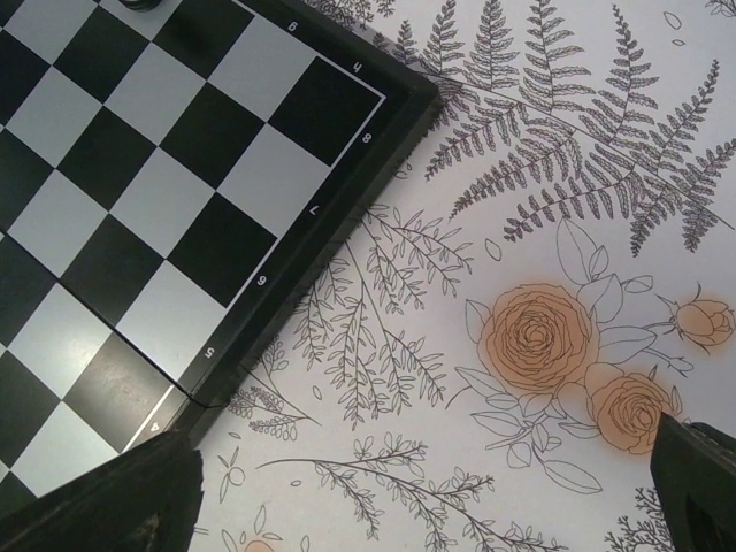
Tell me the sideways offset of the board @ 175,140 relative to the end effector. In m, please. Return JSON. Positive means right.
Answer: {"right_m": -0.102}
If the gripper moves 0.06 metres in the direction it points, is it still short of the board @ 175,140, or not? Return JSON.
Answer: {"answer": true}
